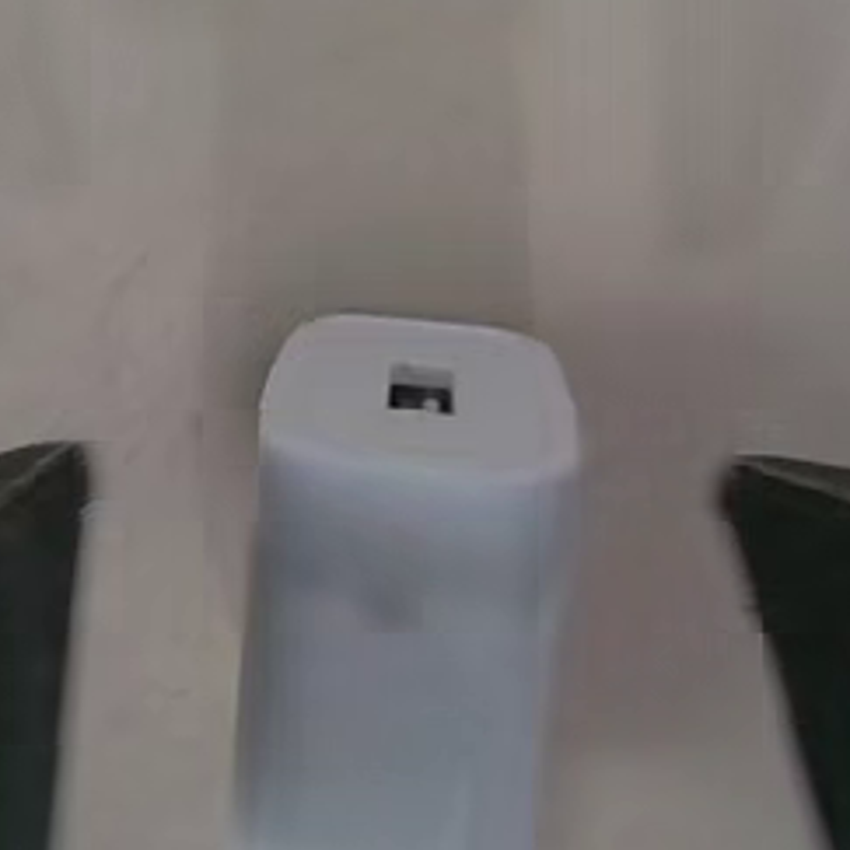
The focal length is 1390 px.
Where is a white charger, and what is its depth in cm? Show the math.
Position in the image: (421, 442)
Opposite edges: (244, 682), (547, 706)
Span in pixels = sqrt((547 - 244)^2 + (706 - 682)^2) = 304 px
Real span ≈ 2.2 cm
Distance from the camera = focal length * real span / span in pixels = 1390 * 2.2 / 304 = 10.1 cm
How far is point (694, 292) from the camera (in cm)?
11.9
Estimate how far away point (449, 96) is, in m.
0.116
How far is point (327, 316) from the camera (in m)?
0.118
